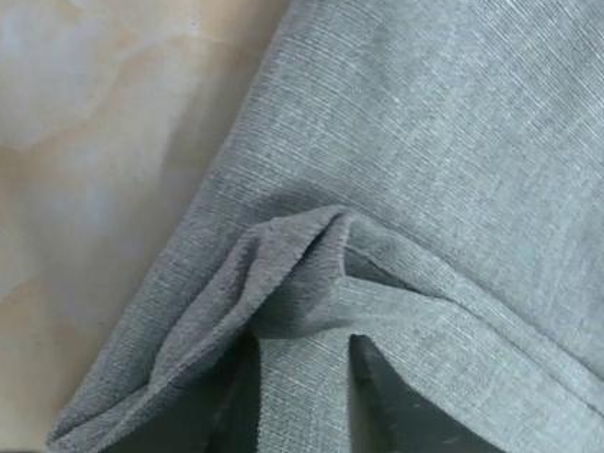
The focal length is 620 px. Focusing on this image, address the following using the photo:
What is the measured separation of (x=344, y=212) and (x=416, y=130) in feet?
0.109

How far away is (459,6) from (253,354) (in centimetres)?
10.5

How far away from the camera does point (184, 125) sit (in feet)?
0.442

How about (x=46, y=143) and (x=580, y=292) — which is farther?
(x=580, y=292)

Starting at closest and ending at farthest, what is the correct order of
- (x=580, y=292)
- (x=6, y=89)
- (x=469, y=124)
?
(x=6, y=89) → (x=469, y=124) → (x=580, y=292)

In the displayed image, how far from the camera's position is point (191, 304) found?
5.60 inches

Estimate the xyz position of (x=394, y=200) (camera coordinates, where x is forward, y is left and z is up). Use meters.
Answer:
(0.170, -0.025, 0.007)

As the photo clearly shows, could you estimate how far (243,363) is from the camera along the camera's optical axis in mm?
120

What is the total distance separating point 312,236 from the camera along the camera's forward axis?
0.148m

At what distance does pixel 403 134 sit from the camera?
0.167 meters

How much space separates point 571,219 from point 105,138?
6.09 inches

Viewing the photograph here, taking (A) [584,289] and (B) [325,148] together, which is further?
(A) [584,289]

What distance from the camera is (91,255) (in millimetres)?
130

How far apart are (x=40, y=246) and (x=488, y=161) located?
125 mm

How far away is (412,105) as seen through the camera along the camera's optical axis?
0.545 ft

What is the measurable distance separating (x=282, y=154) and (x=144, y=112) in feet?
0.113

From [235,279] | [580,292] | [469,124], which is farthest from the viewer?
[580,292]

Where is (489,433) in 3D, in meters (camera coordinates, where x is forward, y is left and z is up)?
(0.204, -0.063, -0.070)

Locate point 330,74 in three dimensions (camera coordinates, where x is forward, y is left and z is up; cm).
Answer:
(15.1, -0.7, 3.6)

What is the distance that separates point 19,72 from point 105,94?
0.016m

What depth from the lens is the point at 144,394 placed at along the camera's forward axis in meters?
0.136

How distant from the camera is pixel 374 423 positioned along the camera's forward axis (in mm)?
90
